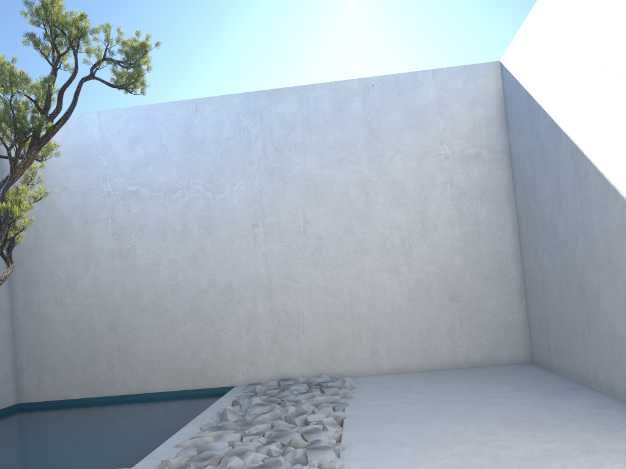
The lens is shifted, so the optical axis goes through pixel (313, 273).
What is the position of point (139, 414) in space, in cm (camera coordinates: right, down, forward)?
(-140, 114, 437)

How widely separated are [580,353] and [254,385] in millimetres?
2609

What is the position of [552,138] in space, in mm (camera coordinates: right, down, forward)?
(1717, -968, 3880)

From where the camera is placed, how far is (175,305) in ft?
16.8

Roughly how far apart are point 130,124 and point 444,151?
2.99 metres

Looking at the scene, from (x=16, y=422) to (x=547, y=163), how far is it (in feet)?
15.4

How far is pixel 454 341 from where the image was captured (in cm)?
490

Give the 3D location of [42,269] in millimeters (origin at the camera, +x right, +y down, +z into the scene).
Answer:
(-2621, -45, 5240)

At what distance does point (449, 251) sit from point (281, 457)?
2910 millimetres

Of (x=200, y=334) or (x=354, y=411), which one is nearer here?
(x=354, y=411)

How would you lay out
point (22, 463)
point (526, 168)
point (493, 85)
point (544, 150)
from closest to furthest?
point (22, 463) → point (544, 150) → point (526, 168) → point (493, 85)

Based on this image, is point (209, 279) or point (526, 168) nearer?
point (526, 168)

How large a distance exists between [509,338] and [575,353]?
1028mm

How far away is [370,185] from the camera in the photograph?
16.4 ft

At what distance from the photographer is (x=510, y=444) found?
2541mm

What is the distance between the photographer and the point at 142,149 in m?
5.19

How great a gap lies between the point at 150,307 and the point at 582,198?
3769 mm

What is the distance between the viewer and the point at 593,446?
2405mm

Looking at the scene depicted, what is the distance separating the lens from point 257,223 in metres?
5.08

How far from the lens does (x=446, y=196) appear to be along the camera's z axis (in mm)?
4940

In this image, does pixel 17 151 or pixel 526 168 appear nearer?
pixel 17 151

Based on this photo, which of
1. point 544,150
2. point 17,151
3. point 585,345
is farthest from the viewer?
point 544,150

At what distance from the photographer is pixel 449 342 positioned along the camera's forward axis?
16.1 feet
